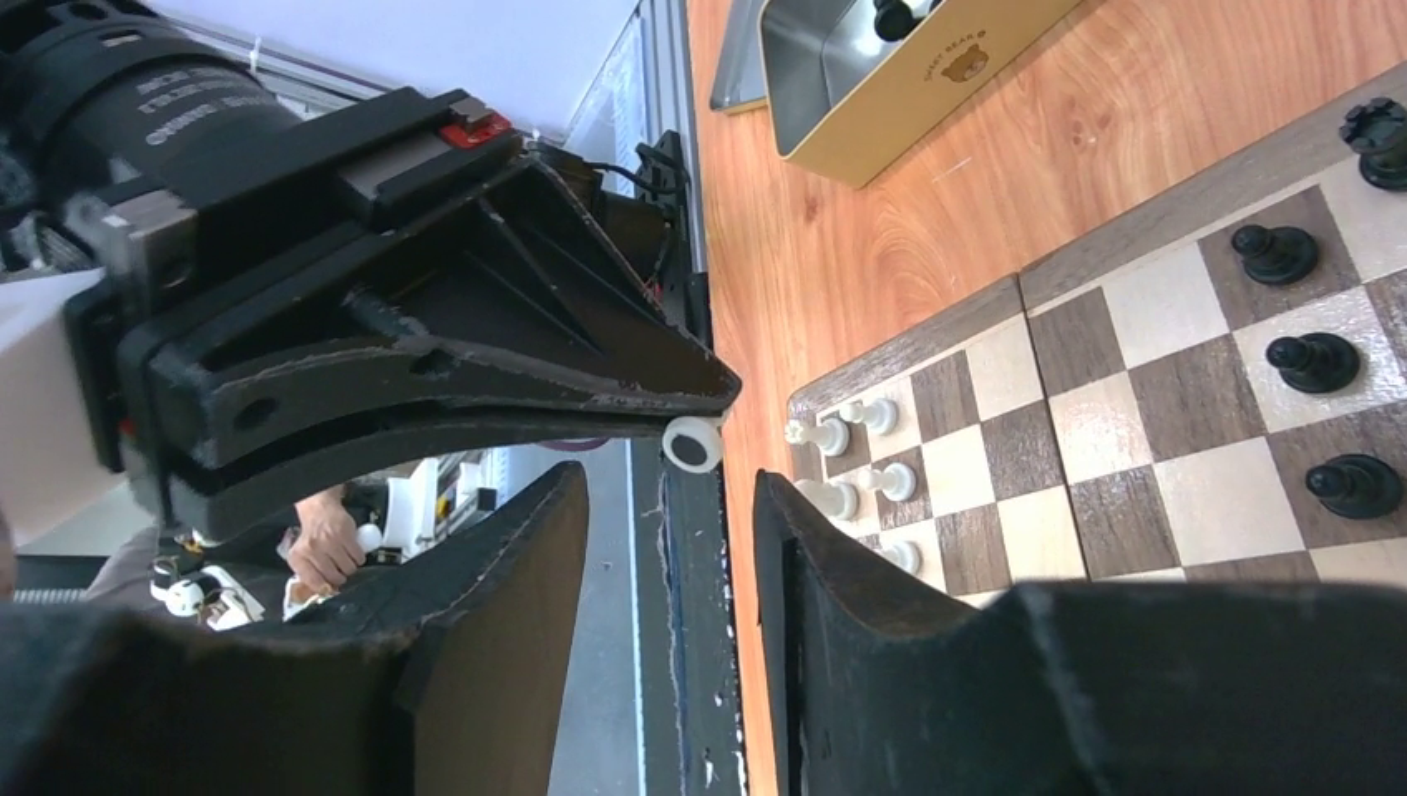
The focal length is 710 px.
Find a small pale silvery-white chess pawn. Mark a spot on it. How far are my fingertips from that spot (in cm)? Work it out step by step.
Where the fingertips would meet: pixel (668, 480), depth: about 14.9 cm
Small pale silvery-white chess pawn: pixel (828, 435), depth: about 33.2 cm
Forward = object depth - fingertip depth = 33.2 - 14.9 = 18.3 cm
Right of the fingertips: about 6.7 cm
Down from the fingertips: about 0.1 cm
Distance = sqrt(forward^2 + right^2 + down^2) = sqrt(18.3^2 + 6.7^2 + 0.1^2) = 19.5 cm
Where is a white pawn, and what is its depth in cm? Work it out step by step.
Location: (876, 413)
Edge pixels: (840, 417), (896, 417)
Span in pixels = 896 - 840 = 56 px
Actual span: about 2.5 cm
Depth = focal length * actual span / span in pixels = 710 * 2.5 / 56 = 31.7 cm
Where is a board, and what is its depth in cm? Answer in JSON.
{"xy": [1110, 443], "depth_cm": 22.6}
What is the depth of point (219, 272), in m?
0.123
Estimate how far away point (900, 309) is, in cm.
35.0
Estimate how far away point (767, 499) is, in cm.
11.9
